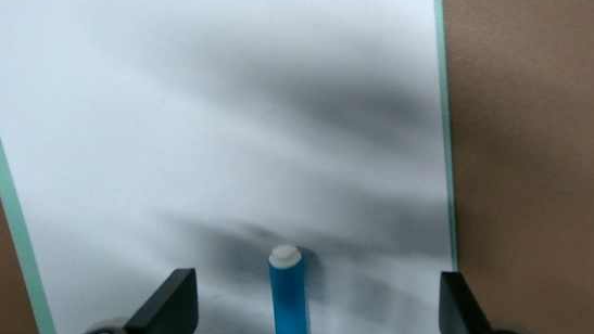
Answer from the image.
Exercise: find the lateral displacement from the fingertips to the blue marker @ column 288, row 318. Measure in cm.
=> 1.8cm left.
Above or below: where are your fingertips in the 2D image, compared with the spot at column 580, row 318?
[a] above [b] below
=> [a]
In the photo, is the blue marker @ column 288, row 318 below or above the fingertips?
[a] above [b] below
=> [b]
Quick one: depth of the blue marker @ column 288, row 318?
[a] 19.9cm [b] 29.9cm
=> [a]
